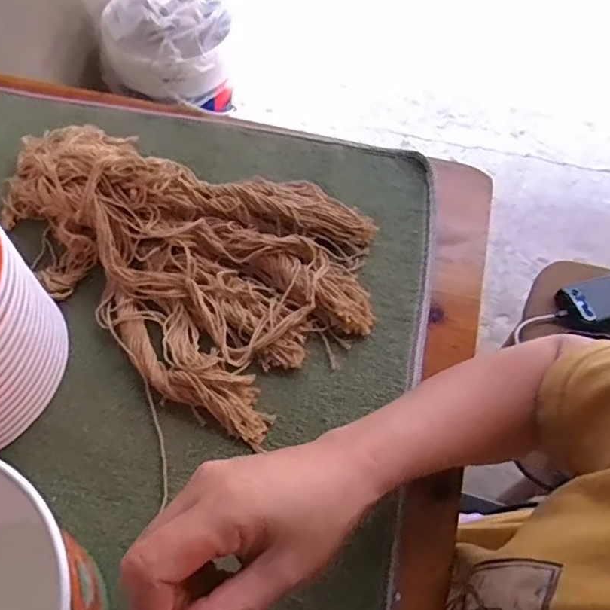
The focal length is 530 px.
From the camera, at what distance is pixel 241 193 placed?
465 mm

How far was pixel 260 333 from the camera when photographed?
0.42 metres

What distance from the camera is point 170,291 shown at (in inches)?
17.11

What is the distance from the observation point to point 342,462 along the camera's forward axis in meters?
0.27

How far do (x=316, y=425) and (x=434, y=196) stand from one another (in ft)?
0.83

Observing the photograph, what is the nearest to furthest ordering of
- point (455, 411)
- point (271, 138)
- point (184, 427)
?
1. point (455, 411)
2. point (184, 427)
3. point (271, 138)

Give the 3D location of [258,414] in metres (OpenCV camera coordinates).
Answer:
(-0.035, 0.082, 0.399)

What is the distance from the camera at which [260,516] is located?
228 millimetres

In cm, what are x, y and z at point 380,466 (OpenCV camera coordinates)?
(3.9, 8.5, 28.2)

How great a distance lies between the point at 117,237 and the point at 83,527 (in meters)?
0.22

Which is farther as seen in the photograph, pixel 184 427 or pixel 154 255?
pixel 154 255

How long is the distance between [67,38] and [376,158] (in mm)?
951

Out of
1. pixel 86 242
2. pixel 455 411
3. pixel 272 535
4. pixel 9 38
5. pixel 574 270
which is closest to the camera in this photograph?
pixel 272 535

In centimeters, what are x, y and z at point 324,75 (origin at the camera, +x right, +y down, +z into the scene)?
(6.2, -73.3, 171.2)

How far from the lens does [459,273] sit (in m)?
0.48

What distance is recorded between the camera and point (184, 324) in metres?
0.43

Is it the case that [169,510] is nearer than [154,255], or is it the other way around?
[169,510]

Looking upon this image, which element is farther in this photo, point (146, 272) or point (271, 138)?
point (271, 138)

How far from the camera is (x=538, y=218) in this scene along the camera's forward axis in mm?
1395

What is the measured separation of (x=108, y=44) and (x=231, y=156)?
0.83m

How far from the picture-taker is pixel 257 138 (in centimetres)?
54.8

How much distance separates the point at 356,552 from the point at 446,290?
23.0 cm

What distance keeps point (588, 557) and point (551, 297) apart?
63.3 cm
